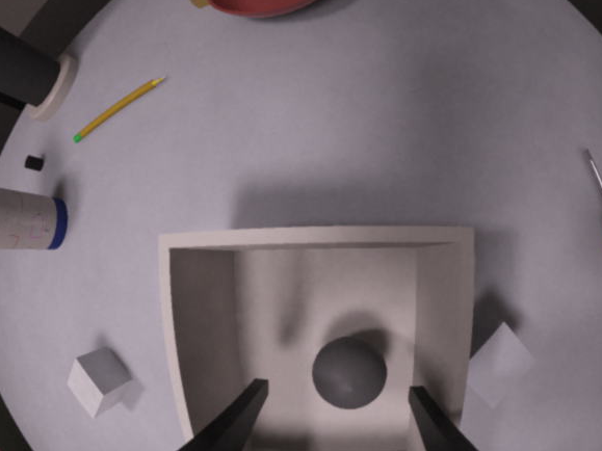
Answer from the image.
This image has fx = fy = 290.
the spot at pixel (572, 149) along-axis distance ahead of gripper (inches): 1.5
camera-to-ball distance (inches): 5.3
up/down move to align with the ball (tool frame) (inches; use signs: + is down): -0.5
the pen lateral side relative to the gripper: left
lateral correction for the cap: left
